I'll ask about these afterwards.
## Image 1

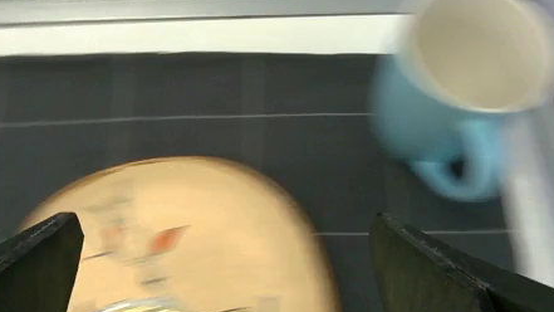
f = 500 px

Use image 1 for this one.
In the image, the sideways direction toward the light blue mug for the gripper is right.
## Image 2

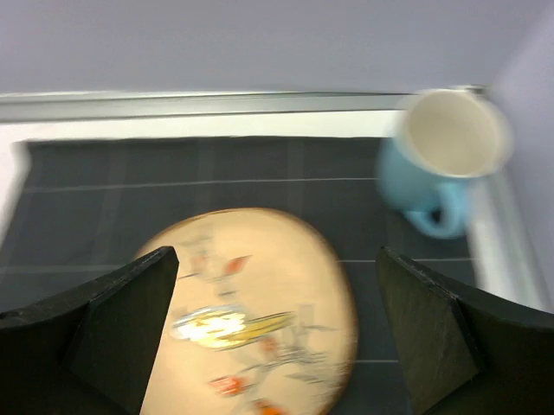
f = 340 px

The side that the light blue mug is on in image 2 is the right.
